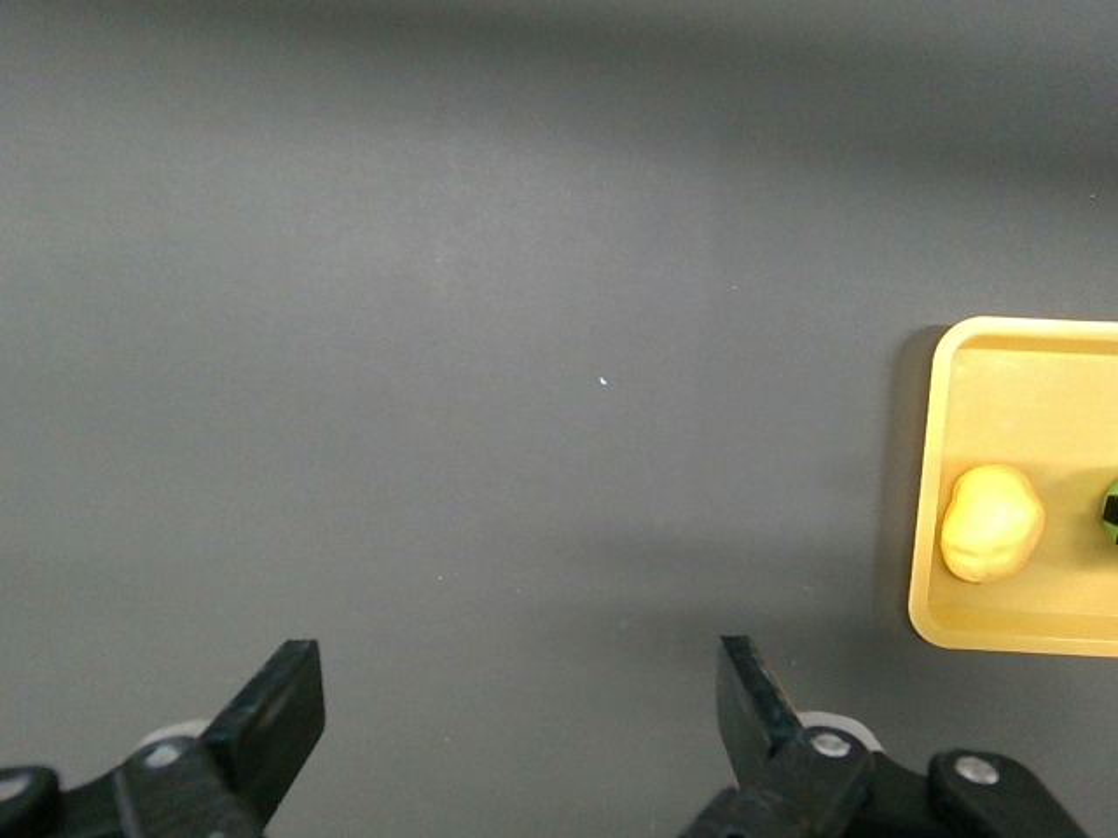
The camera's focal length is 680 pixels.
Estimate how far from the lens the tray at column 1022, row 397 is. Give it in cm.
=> 54.2 cm
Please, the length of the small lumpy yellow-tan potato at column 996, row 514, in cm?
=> 9.3 cm
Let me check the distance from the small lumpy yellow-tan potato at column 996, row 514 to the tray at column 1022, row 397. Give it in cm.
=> 10.8 cm
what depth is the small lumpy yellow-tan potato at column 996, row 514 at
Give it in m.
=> 0.503 m
